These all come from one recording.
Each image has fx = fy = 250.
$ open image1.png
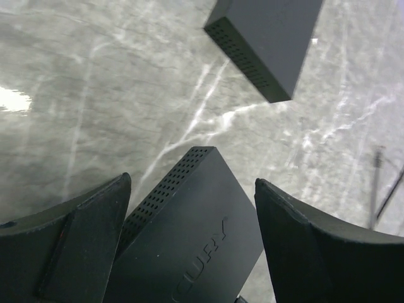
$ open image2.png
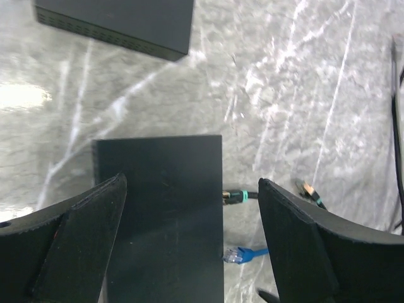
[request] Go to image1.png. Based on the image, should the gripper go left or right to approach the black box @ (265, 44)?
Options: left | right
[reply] right
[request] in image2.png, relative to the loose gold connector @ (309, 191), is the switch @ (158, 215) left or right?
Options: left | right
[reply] left
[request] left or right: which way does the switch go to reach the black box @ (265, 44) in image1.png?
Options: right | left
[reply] right
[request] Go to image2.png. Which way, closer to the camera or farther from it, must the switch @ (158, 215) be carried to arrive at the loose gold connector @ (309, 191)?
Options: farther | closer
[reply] farther
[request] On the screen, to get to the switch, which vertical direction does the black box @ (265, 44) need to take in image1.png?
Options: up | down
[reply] down
